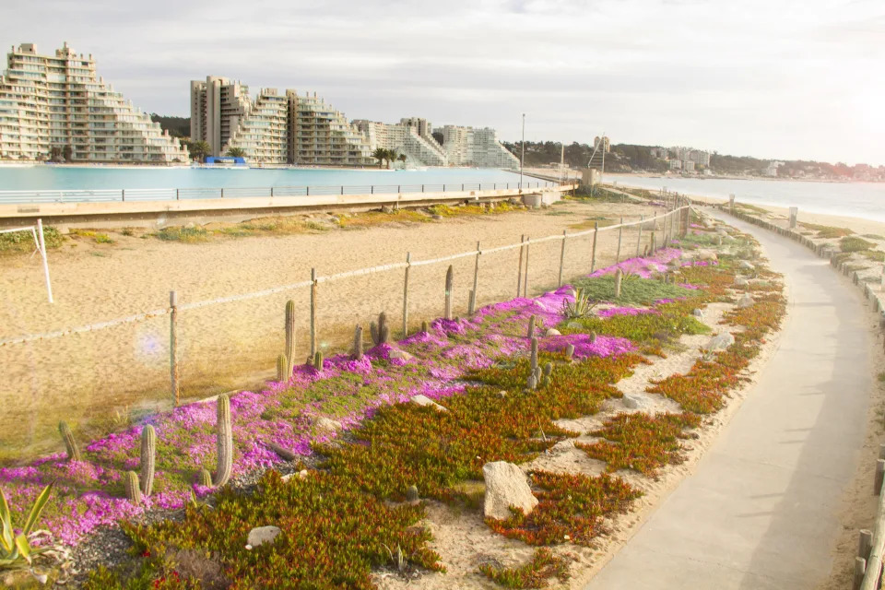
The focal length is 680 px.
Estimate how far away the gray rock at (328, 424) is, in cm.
935.2
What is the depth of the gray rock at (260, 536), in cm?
654.3
